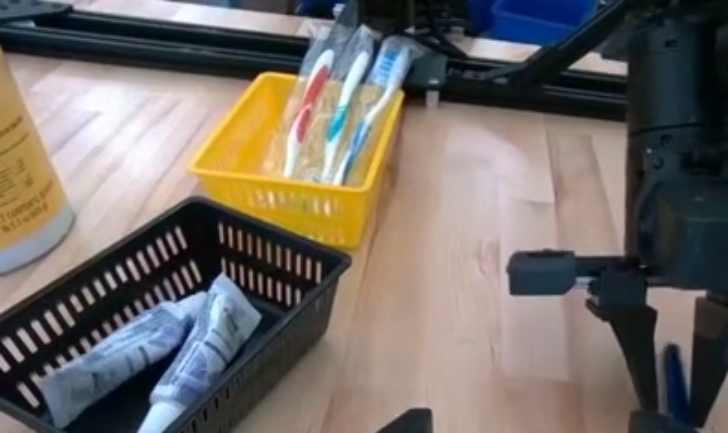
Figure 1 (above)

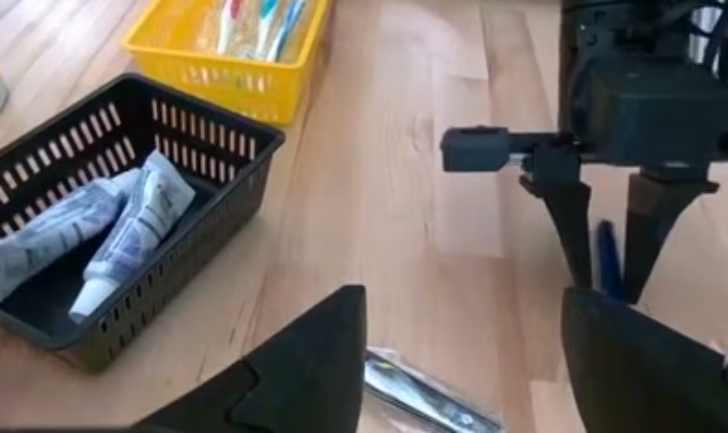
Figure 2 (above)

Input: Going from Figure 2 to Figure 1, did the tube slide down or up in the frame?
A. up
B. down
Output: B
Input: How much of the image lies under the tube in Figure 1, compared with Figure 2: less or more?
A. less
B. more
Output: A
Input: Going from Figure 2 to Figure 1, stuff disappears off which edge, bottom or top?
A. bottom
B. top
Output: A
